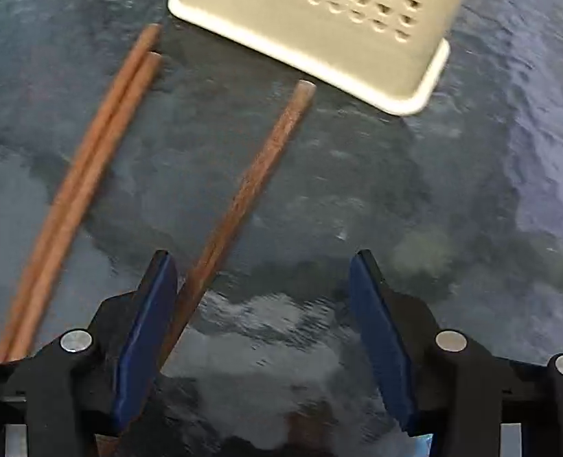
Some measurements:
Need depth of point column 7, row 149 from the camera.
The depth is 15.1 cm.
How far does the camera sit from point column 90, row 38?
Roughly 17.8 cm from the viewpoint.
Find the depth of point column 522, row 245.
It's roughly 14.5 cm from the lens.
